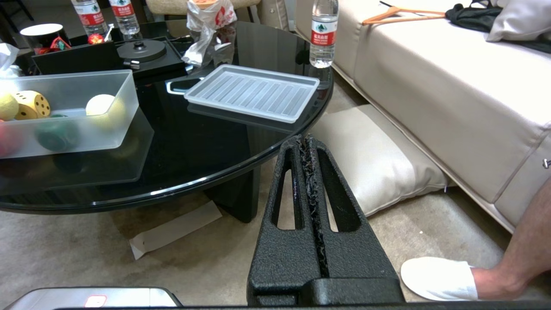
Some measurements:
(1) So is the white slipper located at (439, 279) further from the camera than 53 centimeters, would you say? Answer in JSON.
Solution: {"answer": true}
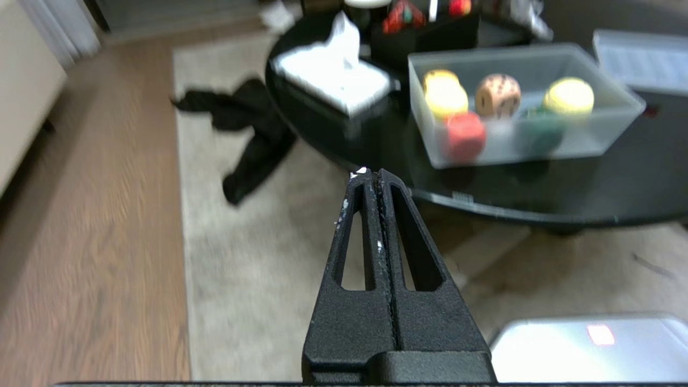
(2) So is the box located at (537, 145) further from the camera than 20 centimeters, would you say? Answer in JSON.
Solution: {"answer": true}
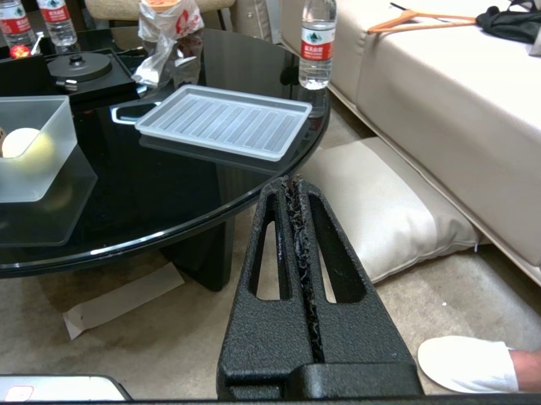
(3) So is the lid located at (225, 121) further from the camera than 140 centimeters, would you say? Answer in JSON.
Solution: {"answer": false}
